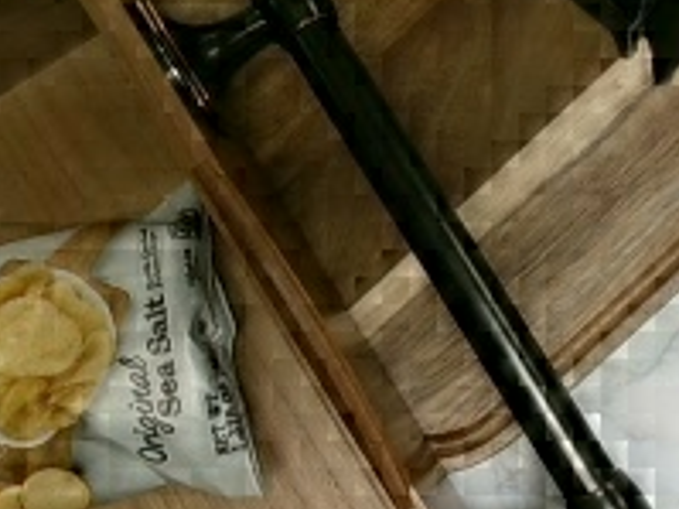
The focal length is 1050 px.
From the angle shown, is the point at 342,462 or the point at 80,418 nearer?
the point at 80,418

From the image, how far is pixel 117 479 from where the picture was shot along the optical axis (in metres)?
0.423

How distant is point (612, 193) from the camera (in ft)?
1.464

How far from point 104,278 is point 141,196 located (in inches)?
2.89

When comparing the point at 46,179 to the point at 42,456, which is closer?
the point at 42,456

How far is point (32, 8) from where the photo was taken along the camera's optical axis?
44.5 centimetres

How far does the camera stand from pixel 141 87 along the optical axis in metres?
0.378

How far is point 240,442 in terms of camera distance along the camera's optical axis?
1.348 ft

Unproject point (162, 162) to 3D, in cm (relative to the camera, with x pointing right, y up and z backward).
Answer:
(-7.8, 4.1, -47.5)

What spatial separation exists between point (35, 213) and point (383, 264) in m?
0.156

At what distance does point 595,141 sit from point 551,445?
0.145 metres

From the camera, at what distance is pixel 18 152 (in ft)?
1.590

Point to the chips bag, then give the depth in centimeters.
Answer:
[15,404], 40.1 centimeters

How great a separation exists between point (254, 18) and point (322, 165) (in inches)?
2.97

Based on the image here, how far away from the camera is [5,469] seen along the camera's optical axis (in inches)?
16.08

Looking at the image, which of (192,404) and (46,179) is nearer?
(192,404)

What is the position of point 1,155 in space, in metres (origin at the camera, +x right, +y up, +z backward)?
(-0.149, 0.044, -0.486)

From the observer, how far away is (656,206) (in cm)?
44.3
